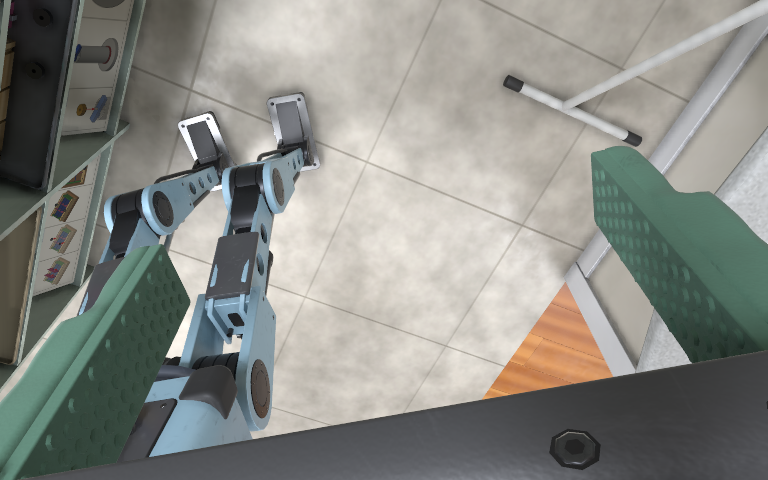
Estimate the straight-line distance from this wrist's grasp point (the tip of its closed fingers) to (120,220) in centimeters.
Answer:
96.2

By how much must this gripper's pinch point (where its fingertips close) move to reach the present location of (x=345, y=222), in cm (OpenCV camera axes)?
(-10.3, -4.5, 142.6)

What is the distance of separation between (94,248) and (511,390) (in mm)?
1330

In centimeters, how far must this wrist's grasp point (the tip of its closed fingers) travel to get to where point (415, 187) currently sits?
138.5

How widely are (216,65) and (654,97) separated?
3.461 ft

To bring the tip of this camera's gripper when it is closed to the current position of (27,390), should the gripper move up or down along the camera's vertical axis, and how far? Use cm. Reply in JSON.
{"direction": "down", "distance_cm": 3.0}

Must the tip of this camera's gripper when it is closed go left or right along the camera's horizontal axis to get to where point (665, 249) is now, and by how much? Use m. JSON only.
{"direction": "right", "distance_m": 0.053}

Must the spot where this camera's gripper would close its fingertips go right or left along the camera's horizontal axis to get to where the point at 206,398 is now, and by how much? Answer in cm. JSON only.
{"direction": "left", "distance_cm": 17.3}

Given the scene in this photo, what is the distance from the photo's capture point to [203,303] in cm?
82.7

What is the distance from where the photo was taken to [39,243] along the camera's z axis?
1138 mm

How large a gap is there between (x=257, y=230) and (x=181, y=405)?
15.66 inches

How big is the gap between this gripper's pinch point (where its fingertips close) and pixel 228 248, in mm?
774

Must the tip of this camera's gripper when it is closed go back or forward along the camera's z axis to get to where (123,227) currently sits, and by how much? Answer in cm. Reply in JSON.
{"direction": "forward", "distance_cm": 83.5}

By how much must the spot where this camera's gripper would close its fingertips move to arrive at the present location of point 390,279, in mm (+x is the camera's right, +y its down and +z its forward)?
(20, 116, 1518)

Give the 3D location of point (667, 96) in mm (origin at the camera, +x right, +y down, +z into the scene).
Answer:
(689, -349, 1414)

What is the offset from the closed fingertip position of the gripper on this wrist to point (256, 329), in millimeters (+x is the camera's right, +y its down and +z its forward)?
(-171, 123, 634)

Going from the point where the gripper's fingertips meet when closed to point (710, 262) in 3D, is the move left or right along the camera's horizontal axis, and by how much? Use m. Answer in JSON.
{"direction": "right", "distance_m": 0.056}

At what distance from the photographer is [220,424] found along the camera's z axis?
0.574m

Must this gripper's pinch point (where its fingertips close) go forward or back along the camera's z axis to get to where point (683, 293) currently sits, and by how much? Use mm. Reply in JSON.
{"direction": "back", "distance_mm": 53}

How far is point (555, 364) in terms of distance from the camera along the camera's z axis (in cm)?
183.4
